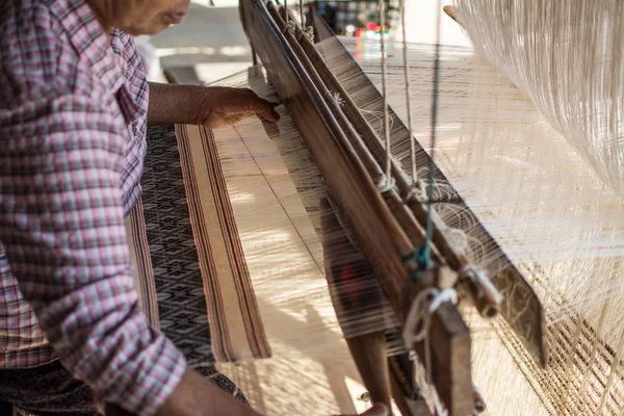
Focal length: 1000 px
Is the point at [162, 147] or the point at [2, 73] the nearer one?
Answer:
The point at [2, 73].
At what distance from the camera does the wooden beam at [508, 276] appear? A rough figure will do. Say it as you would aloud.
Answer:
Two hundred forty-two centimetres.
Report the point-to-point distance between the point at [89, 296] and the wooden beam at [508, 276]. A rough figure will do. Say it as you would aloud.
Answer:
Ninety-nine centimetres.
how far is it the point at [513, 279] to the point at [162, 147]
A rough figure will do. Say it as you would aloud.
Answer:
One hundred sixty-six centimetres.
Compute the depth of the point at [89, 296] in camera coordinates. A rough figure will do. Say it as you would aloud.
Answer:
Two hundred twenty-three centimetres.
I need to know if the point at [513, 279] is closer than 100 centimetres to the camera. Write 1 for yes and 0 for no.
Answer:
0
